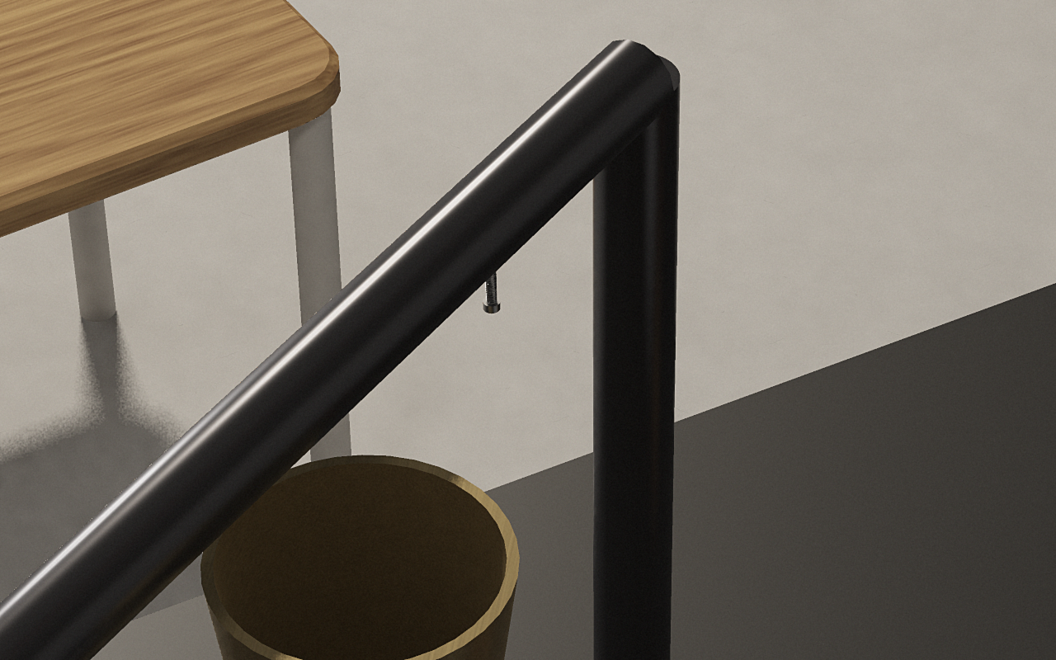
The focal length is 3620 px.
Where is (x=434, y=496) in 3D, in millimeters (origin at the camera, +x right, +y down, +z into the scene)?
(-23, 40, 880)

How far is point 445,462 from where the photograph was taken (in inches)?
104.81

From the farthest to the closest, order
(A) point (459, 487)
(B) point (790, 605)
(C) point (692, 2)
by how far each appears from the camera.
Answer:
(C) point (692, 2) → (B) point (790, 605) → (A) point (459, 487)

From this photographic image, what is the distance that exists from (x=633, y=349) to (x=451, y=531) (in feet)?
0.510

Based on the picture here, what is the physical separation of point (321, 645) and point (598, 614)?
20.6cm

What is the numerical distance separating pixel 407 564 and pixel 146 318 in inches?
75.58

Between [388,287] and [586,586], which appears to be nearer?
[388,287]

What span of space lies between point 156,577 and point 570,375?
75.27 inches

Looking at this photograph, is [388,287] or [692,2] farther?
[692,2]

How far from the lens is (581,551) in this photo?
1280 mm

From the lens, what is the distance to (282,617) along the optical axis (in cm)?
89.3

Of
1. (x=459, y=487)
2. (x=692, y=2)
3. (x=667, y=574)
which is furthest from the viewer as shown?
(x=692, y=2)

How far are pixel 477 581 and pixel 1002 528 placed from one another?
0.445 metres

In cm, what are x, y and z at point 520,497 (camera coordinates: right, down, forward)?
(-0.3, 6.0, 130.2)

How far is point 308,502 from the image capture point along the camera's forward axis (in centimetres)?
88.2

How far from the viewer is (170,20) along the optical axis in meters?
2.301

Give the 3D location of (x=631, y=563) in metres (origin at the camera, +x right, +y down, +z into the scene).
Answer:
(0.031, 0.070, 1.076)

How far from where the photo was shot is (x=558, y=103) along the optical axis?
3.112ft

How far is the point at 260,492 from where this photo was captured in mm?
855

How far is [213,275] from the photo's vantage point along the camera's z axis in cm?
283.3

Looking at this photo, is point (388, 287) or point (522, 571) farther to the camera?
point (522, 571)

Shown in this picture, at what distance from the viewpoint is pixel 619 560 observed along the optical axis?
1077 millimetres
